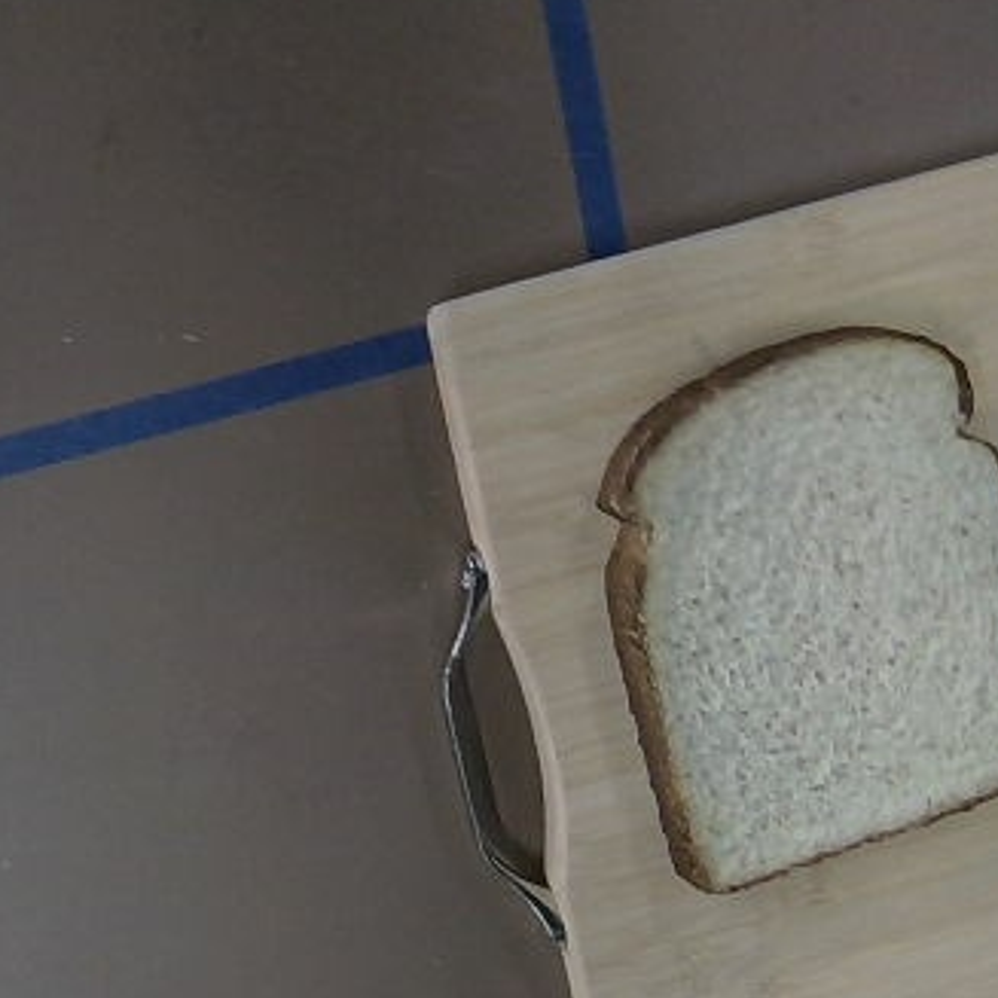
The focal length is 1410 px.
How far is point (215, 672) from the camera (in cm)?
37.9
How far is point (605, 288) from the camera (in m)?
0.347
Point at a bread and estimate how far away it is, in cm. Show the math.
Location: (816, 590)
Edge pixels: (757, 351), (884, 835)
Span in the image = √((884 − 757)² + (835 − 351)²) = 500 px
Actual span ≈ 13.5 cm
Depth = focal length × actual span / span in the image = 1410 × 13.5 / 500 = 38.1 cm
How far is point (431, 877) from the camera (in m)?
0.403
